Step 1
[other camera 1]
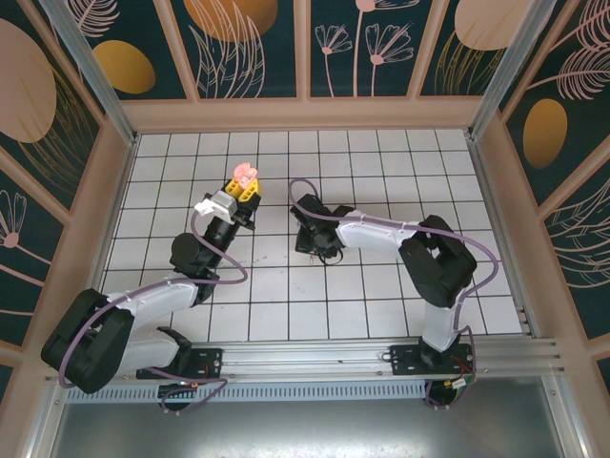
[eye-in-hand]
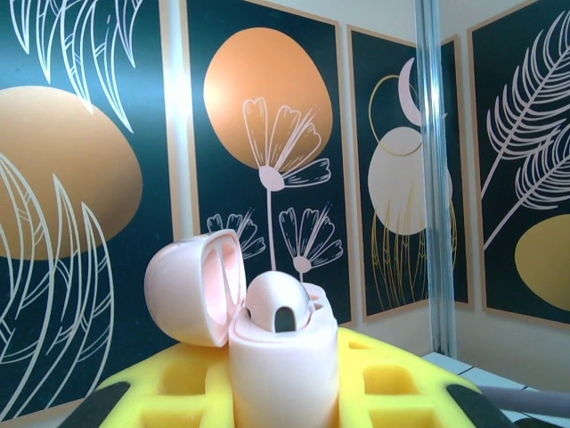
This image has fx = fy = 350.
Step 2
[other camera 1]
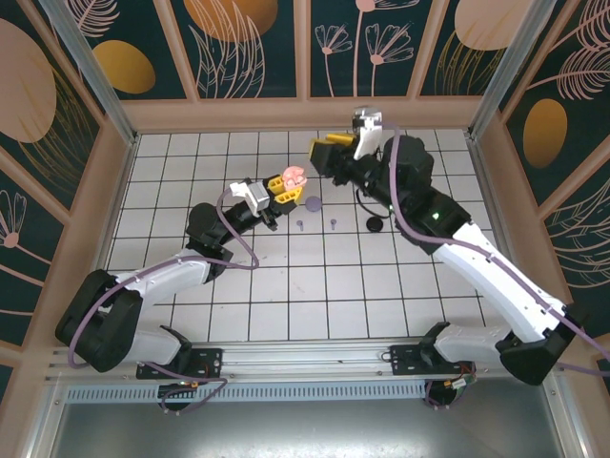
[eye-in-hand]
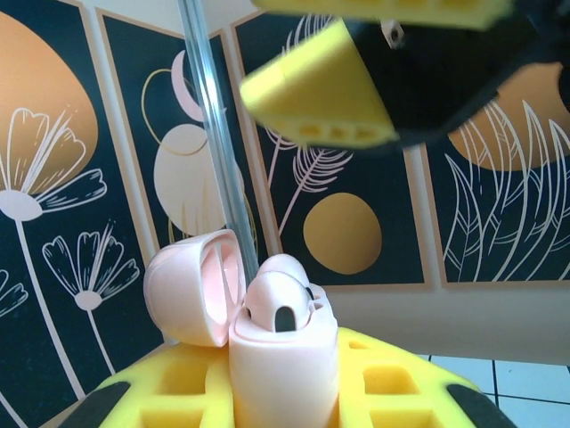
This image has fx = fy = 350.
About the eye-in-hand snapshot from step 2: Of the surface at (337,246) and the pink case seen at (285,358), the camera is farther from the surface at (337,246).
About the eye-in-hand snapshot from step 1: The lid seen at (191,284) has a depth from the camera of 0.067m.
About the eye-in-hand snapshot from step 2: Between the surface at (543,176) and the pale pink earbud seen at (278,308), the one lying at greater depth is the surface at (543,176).
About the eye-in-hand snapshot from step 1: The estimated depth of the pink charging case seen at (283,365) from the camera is 0.057m.
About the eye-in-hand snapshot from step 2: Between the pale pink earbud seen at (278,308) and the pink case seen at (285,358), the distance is 0.010m.
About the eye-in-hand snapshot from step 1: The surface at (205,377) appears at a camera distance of 0.067m.
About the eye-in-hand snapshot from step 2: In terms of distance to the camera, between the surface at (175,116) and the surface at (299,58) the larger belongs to the surface at (175,116).
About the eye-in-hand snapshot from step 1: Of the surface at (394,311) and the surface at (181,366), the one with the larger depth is the surface at (394,311).
